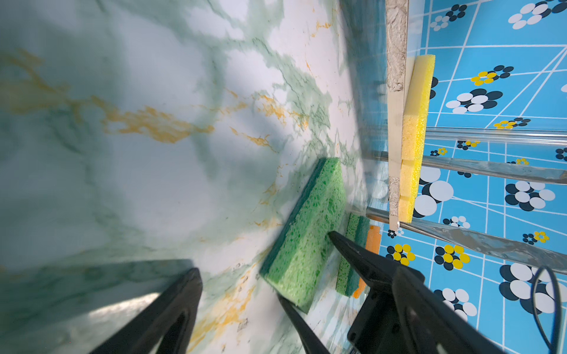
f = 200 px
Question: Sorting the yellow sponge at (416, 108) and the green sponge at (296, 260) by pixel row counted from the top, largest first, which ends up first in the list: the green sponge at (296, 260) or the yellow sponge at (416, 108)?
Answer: The green sponge

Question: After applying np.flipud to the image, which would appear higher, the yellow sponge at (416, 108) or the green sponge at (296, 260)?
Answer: The green sponge

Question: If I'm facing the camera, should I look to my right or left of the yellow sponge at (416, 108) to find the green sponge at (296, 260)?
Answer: Right

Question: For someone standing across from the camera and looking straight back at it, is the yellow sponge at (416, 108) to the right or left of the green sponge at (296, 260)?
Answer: Left

